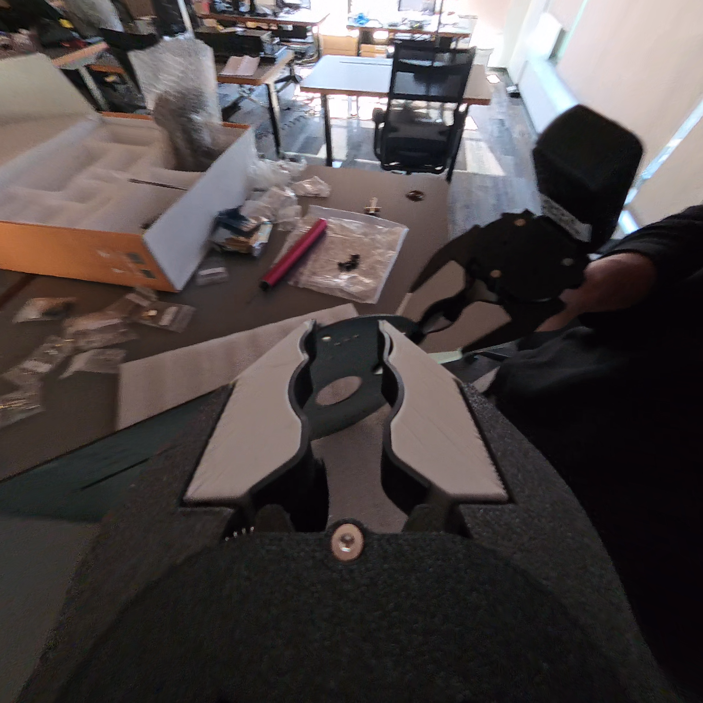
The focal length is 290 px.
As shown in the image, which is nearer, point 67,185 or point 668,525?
point 668,525

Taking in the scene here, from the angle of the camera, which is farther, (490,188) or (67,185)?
(490,188)

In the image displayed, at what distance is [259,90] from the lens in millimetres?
3871

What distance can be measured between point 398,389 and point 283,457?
42mm

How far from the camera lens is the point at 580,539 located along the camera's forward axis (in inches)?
2.20

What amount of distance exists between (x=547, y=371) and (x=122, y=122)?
2.651 feet

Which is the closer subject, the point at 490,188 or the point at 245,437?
the point at 245,437

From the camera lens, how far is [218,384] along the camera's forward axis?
1.063 feet

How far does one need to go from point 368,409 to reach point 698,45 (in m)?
2.730

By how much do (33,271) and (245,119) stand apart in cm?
401.7

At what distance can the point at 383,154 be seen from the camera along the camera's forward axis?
2035 mm

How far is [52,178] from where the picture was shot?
0.455m

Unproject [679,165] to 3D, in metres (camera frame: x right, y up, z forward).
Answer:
(1.708, 0.969, 1.535)

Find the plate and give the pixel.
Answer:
(342, 380)

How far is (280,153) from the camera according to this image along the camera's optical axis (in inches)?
98.74

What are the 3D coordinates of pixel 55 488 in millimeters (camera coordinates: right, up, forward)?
(-171, -79, 170)

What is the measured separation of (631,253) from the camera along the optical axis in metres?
0.275

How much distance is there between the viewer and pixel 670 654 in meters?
0.219
